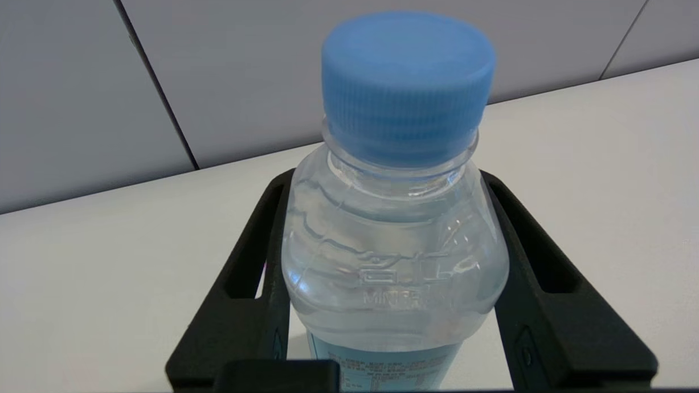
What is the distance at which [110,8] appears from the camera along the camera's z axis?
20.2 centimetres

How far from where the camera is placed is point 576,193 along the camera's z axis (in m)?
0.280

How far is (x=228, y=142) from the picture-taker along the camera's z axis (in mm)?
292

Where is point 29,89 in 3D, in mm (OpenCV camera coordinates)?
(-188, -63, 219)

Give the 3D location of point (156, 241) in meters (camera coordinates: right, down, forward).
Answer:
(-0.133, 0.031, 0.256)

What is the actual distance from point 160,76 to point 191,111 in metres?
0.032

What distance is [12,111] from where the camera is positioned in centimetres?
22.5

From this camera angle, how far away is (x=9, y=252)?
252mm

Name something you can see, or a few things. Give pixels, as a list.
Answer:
- soda water (394, 251)

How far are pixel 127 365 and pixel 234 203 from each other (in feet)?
0.397

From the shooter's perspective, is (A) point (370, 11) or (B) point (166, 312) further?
(A) point (370, 11)

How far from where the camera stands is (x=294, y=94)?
0.279 meters

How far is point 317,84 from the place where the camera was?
0.912ft

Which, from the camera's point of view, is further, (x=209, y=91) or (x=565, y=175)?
(x=565, y=175)

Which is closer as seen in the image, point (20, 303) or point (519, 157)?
point (20, 303)

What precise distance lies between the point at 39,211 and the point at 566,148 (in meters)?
0.422

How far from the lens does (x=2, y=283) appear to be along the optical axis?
0.237 m

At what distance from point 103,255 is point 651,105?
49.2cm
